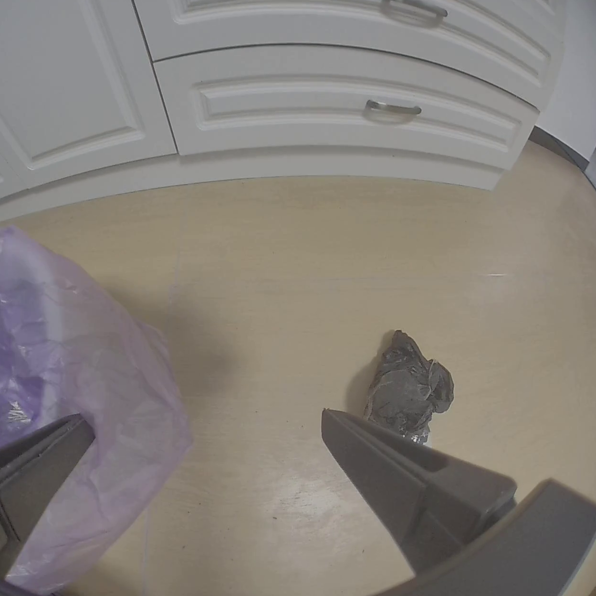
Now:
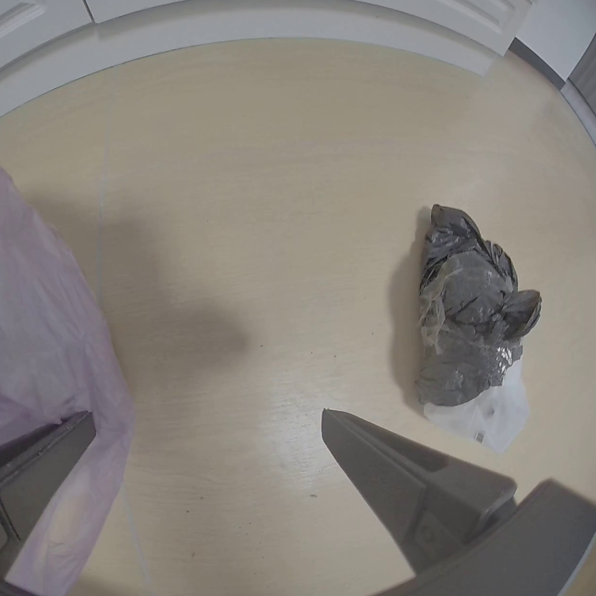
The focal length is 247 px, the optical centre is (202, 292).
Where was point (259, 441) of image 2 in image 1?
[244, 471]
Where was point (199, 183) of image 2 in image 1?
[235, 300]
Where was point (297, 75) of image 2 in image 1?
[317, 216]
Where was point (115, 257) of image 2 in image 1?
[174, 339]
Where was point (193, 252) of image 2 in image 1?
[224, 346]
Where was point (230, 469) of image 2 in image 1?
[222, 486]
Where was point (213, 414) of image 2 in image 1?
[218, 449]
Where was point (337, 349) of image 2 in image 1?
[303, 421]
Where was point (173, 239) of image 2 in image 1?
[213, 335]
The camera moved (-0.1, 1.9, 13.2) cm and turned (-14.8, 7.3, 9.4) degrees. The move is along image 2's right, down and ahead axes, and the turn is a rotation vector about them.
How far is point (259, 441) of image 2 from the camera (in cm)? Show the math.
Same point in image 1: (244, 471)
Lens distortion: too large to triangulate
Estimated depth: about 16.6 cm
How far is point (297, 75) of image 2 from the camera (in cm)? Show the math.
Same point in image 1: (317, 216)
Lens distortion: too large to triangulate
Estimated depth: about 25.0 cm
